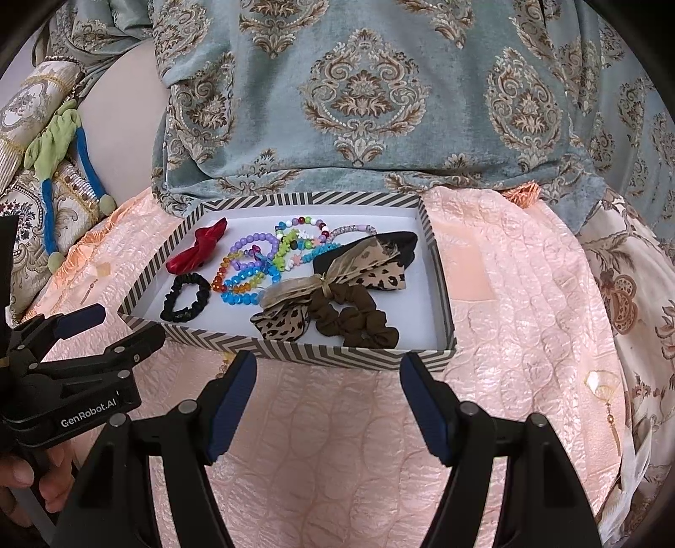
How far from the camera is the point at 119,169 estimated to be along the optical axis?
551 mm

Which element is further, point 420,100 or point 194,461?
point 420,100

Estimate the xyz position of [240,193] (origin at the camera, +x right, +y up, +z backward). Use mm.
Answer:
(-157, 174, -435)

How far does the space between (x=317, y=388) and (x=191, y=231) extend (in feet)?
0.981

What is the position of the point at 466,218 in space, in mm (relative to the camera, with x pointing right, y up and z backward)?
(195, 96, -313)

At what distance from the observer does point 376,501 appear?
4.79 inches

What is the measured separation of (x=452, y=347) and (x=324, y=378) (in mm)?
100

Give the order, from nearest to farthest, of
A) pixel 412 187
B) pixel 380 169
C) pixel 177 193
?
pixel 412 187
pixel 380 169
pixel 177 193

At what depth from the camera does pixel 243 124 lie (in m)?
0.393

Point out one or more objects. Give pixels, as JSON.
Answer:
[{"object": "ornate patterned pillow", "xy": [30, 110]}, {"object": "tassel", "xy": [603, 387]}]

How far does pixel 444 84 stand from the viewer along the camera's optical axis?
279 mm

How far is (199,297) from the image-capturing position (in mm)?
258

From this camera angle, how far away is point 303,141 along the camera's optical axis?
1.281ft

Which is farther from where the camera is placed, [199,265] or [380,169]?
[380,169]

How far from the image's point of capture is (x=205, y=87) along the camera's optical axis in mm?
353

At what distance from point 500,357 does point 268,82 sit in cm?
52.6

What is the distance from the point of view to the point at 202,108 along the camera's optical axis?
0.392 meters

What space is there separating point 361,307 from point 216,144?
458 mm
